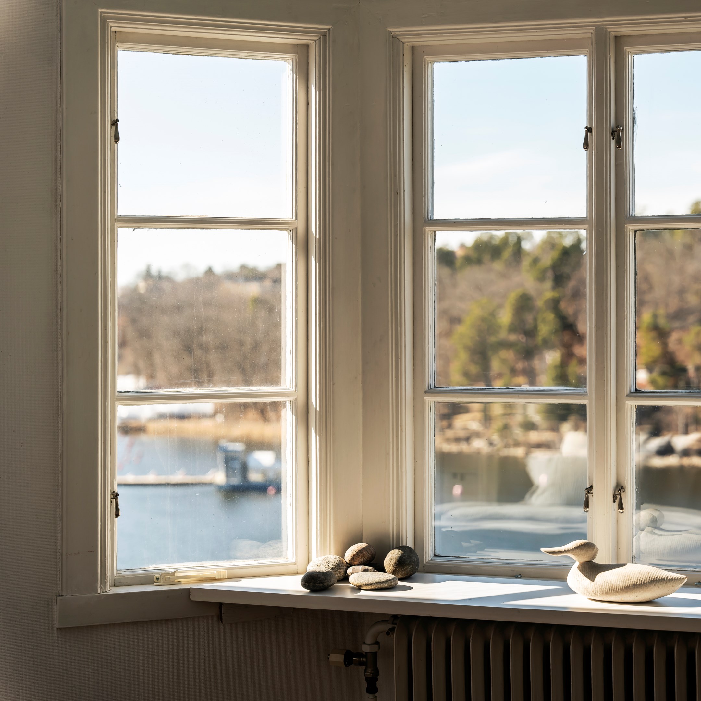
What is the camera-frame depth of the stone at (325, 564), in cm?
380.1
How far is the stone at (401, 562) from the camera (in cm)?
381.8
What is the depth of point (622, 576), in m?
3.478
